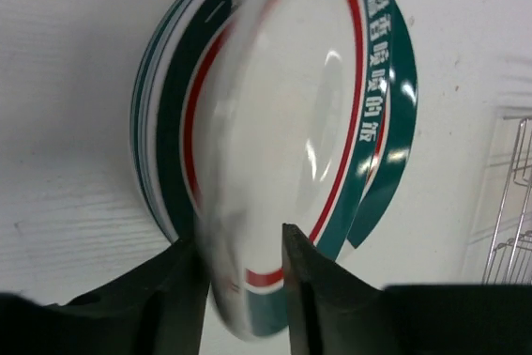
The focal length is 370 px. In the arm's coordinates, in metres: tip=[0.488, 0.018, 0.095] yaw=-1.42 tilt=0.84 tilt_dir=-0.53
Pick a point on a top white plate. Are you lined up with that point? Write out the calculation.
Top white plate: pixel (286, 110)
Going straight down, the gripper lands at: (201, 205)
Error right in the picture ≈ 0.078 m
Error up in the picture ≈ 0.042 m
Picture right, in the arm's axes = (cos(yaw), sin(yaw)) = (cos(-1.42), sin(-1.42)) = (0.150, -0.989)
Picture up, in the arm's axes = (-sin(yaw), cos(yaw)) = (0.989, 0.150)
Move = error right × picture right + error up × picture up = 0.078 × (0.150, -0.989) + 0.042 × (0.989, 0.150) = (0.053, -0.071) m
Goal = tip + move = (0.488, 0.018) + (0.053, -0.071) = (0.541, -0.053) m
Length of the move = √(0.053² + (-0.071)²) = 0.089 m
Lined up (within 0.02 m)? 0.089 ≥ 0.02, so no
